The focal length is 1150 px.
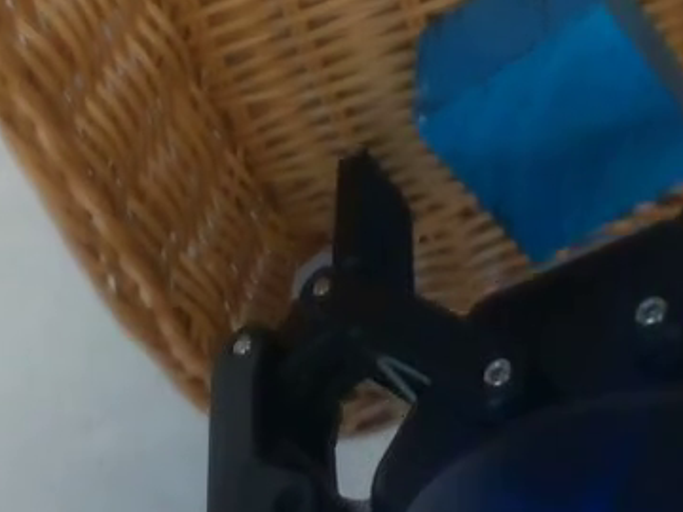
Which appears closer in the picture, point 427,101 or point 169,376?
point 427,101

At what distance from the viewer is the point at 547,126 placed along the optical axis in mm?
247

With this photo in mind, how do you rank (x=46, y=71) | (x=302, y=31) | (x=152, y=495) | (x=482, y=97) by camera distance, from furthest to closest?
1. (x=152, y=495)
2. (x=302, y=31)
3. (x=46, y=71)
4. (x=482, y=97)

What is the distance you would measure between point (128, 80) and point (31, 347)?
5.12 inches

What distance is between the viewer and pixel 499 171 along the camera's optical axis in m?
0.256

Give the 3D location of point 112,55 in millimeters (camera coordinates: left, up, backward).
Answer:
(56, 49, -287)

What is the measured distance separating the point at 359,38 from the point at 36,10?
8.0 cm

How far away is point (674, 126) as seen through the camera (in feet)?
0.795

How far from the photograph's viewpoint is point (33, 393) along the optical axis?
400mm

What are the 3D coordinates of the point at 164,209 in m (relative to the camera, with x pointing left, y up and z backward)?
(0.045, 0.012, -0.299)

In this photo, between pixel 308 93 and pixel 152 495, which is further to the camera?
pixel 152 495

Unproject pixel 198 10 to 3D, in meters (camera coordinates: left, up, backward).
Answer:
(0.037, 0.063, -0.300)

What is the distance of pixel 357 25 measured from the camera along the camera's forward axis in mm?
299

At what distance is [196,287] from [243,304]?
0.019 metres

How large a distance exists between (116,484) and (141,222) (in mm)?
160

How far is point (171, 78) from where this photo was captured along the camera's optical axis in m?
0.304

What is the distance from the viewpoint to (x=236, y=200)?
1.063 ft

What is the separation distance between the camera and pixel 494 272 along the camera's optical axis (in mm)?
324

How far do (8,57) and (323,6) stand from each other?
0.261 ft

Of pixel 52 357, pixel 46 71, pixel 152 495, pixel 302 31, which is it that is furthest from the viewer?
pixel 152 495

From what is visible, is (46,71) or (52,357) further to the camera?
(52,357)

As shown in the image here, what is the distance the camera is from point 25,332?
384mm

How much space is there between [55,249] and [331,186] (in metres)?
0.094
